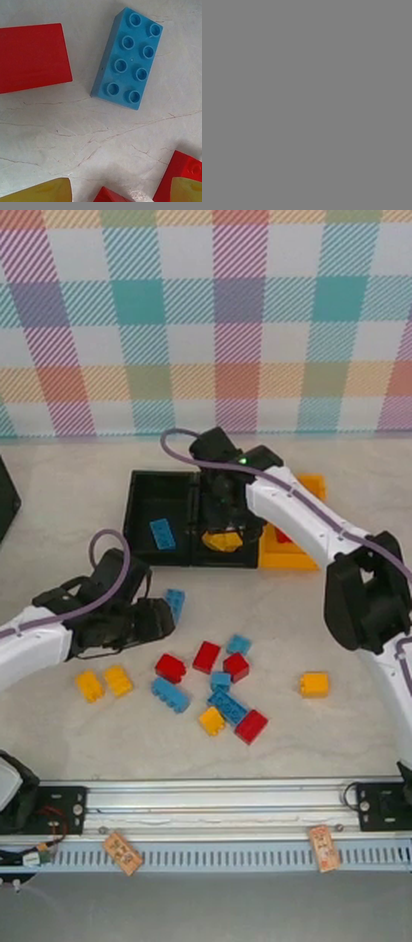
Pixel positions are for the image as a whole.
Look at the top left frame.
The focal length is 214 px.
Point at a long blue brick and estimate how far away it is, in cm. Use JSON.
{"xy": [127, 59], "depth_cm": 14.4}
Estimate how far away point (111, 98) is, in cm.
14.1
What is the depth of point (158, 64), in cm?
17.5
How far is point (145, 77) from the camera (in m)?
0.146
